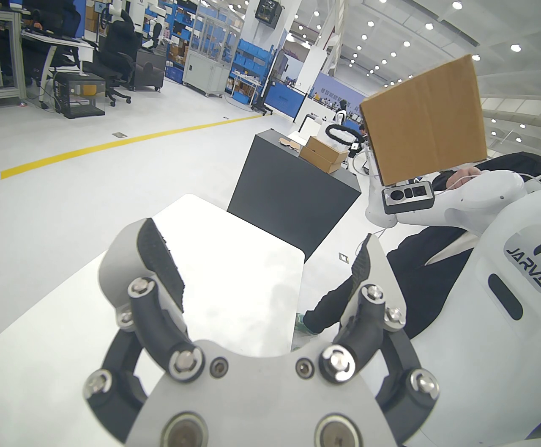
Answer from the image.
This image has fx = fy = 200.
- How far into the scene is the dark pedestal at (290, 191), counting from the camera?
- Looks like 1.292 m.
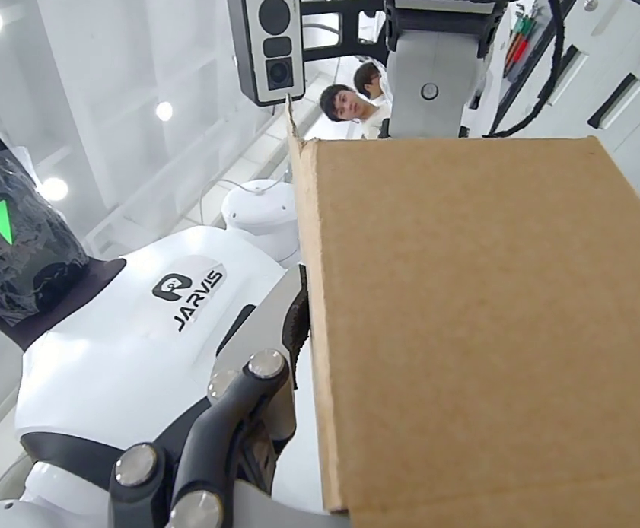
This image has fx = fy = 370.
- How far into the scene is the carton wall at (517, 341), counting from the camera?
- Looks like 0.067 m.
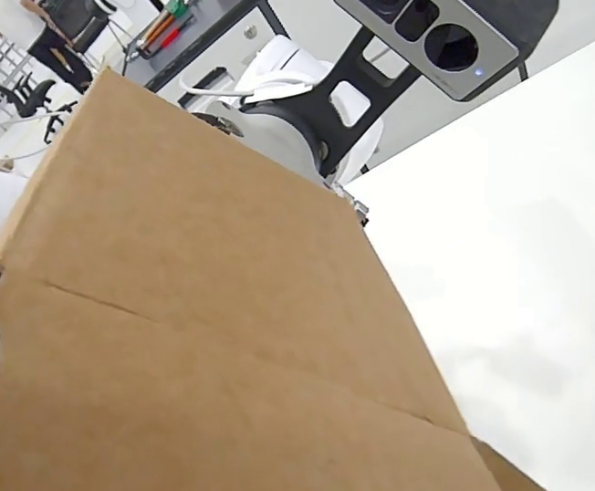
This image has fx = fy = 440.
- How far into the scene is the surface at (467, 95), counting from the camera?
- Looks like 0.178 m.
